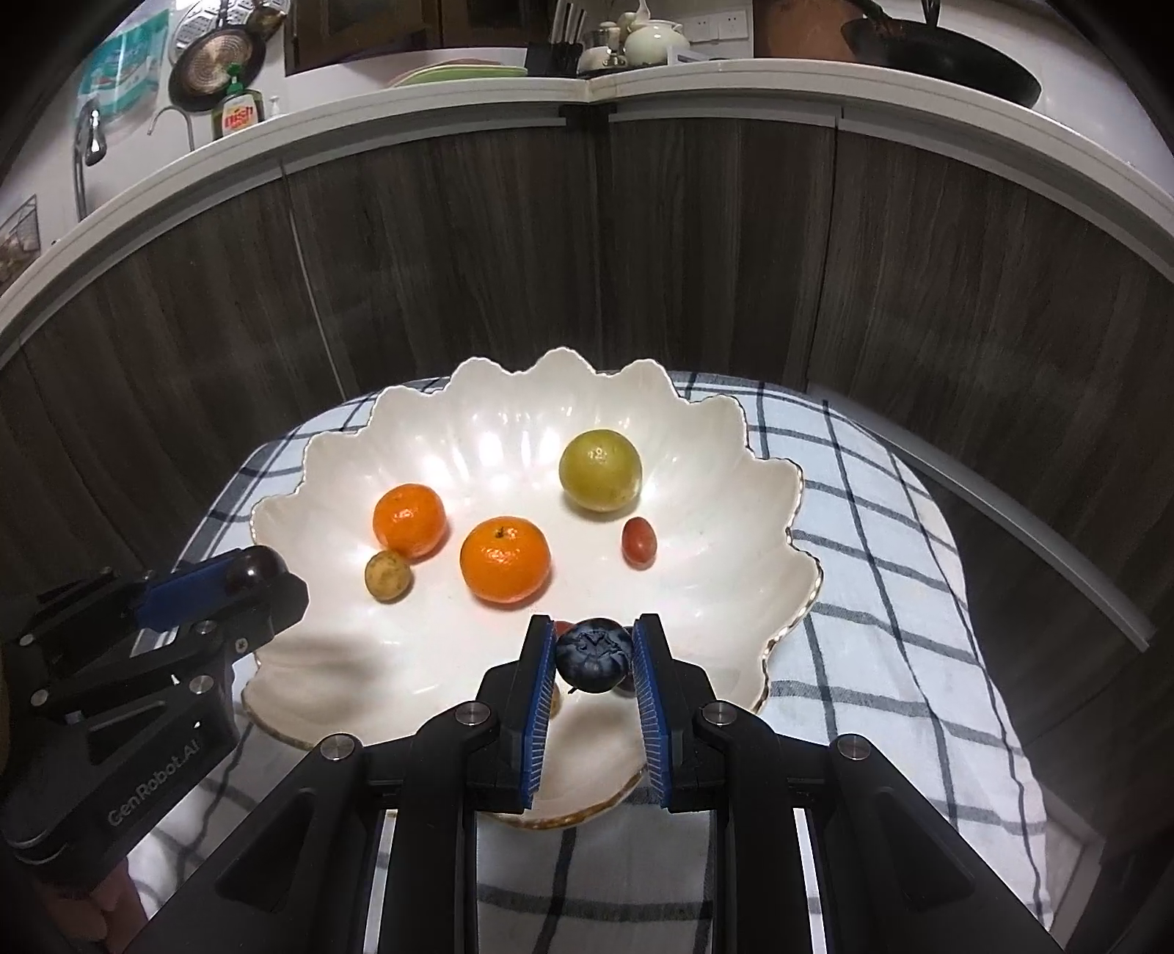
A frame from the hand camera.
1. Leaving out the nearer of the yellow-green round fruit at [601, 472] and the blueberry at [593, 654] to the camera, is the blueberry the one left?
no
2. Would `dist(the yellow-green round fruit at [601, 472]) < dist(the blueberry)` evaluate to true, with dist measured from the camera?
no
